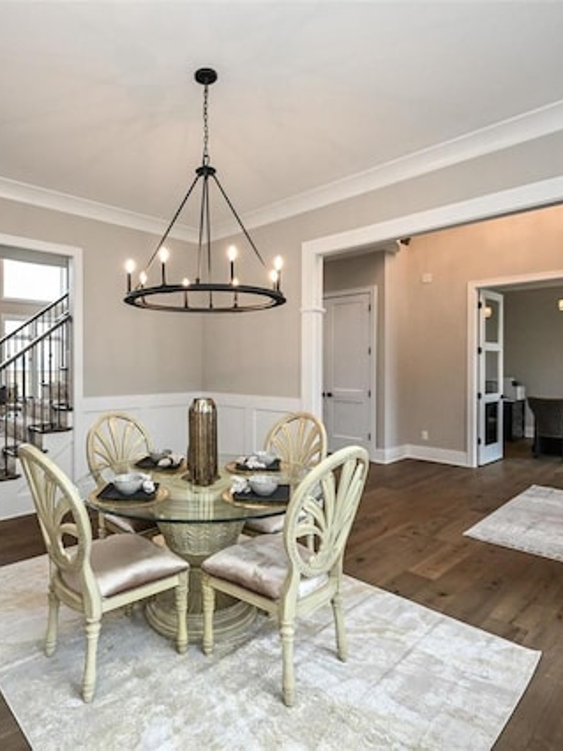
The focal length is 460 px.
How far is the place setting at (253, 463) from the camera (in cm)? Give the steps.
Endpoints: (230, 462), (282, 461)
True span ≈ 30.0 cm
Apparent span = √((282 − 230)² + (462 − 461)²) = 52 px
Distance from the camera = focal length × true span / apparent span = 460 × 30.0 / 52 = 265.4 cm
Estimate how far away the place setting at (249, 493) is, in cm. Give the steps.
Endpoints: (228, 493), (291, 493)
True span ≈ 28.8 cm
Apparent span = 291 − 228 = 63 px
Distance from the camera = focal length × true span / apparent span = 460 × 28.8 / 63 = 210.3 cm
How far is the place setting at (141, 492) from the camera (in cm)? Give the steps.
Endpoints: (95, 492), (168, 492)
True span ≈ 34.3 cm
Apparent span = 168 − 95 = 73 px
Distance from the camera = focal length × true span / apparent span = 460 × 34.3 / 73 = 216.1 cm
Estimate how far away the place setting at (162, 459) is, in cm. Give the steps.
Endpoints: (133, 463), (184, 466)
True span ≈ 30.1 cm
Apparent span = √((184 − 133)² + (466 − 463)²) = 51 px
Distance from the camera = focal length × true span / apparent span = 460 × 30.1 / 51 = 271.5 cm
